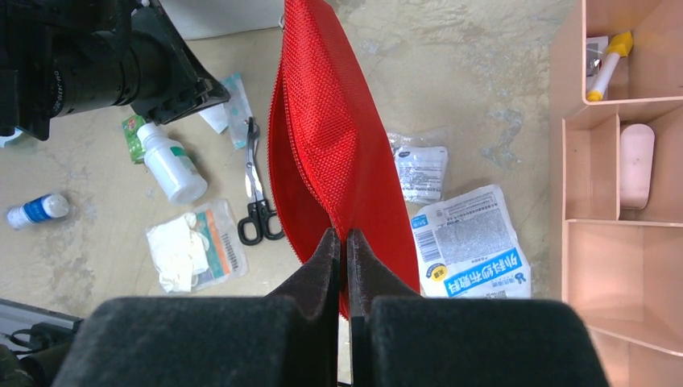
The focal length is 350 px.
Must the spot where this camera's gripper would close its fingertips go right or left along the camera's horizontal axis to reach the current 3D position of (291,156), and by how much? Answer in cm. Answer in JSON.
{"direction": "left", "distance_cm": 2.7}

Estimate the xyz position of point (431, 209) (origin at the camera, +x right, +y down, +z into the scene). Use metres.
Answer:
(0.078, 0.009, 0.329)

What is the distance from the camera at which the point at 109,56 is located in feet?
0.806

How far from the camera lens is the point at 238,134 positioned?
41.2cm

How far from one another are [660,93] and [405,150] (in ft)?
0.644

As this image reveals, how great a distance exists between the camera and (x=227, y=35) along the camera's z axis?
0.422m

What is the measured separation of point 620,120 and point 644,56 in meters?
0.058

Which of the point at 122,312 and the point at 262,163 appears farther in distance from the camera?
the point at 262,163

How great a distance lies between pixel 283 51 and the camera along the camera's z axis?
0.434 ft

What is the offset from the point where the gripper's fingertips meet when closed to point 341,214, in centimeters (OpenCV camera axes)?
(-0.1, -0.9, -2.0)

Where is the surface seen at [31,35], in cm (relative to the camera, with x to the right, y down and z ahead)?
(-18.5, -9.5, 20.2)

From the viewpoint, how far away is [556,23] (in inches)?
12.54

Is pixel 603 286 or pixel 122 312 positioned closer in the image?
pixel 122 312

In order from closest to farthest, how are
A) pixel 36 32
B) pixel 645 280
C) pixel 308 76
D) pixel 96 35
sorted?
pixel 308 76 → pixel 36 32 → pixel 96 35 → pixel 645 280

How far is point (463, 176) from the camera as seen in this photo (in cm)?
33.9

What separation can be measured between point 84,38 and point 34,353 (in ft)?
1.377

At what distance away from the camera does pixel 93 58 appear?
0.235m

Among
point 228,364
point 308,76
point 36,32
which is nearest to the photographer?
point 228,364

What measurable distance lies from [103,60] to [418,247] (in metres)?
0.291

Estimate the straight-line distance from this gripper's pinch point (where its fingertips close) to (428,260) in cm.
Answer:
19.9

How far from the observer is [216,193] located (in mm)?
420

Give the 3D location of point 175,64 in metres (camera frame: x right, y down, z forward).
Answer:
(-0.153, -0.119, 0.306)

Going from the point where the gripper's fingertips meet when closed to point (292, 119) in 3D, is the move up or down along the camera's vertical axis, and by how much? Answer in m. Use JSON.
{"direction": "up", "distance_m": 0.045}

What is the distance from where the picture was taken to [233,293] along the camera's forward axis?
16.15 inches

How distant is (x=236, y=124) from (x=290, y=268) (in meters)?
0.181

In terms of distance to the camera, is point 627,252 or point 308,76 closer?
point 308,76

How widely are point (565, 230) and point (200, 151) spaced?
15.50 inches
